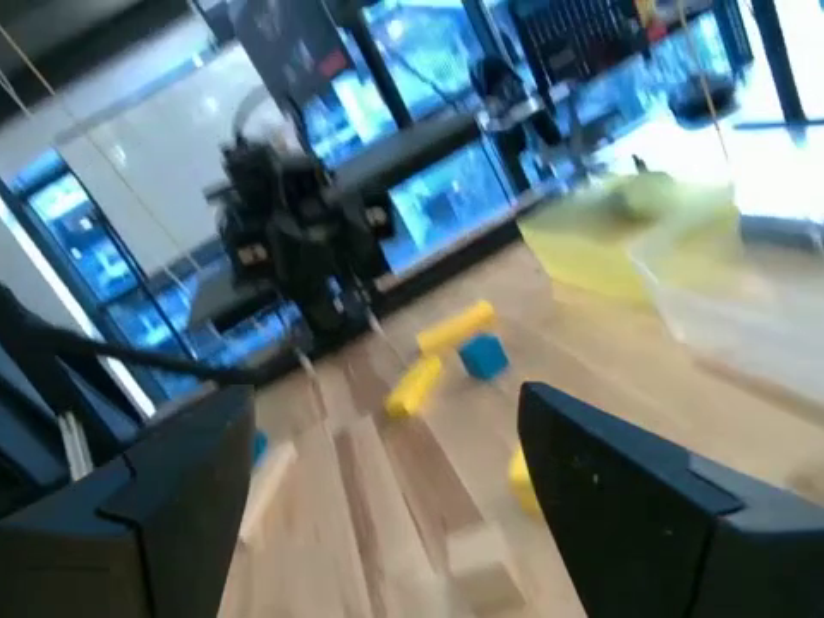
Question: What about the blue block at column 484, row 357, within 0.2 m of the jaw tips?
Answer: No.

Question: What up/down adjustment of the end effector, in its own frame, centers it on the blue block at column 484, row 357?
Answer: 0.160 m down.

